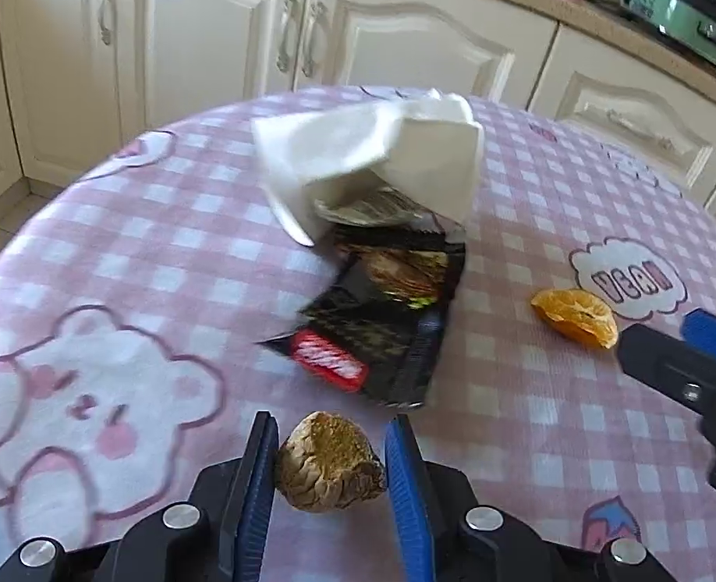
What's the distance from my viewpoint to the point at (593, 260) in centimeters?
roughly 24.0 cm

What distance is the crumpled white paper near (377, 151) from the camera at in centimeters?
roughly 15.8 cm

Camera distance of the point at (317, 108) in centimeters?
roughly 28.7 cm

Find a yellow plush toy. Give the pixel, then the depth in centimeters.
There isn't a yellow plush toy in this view.

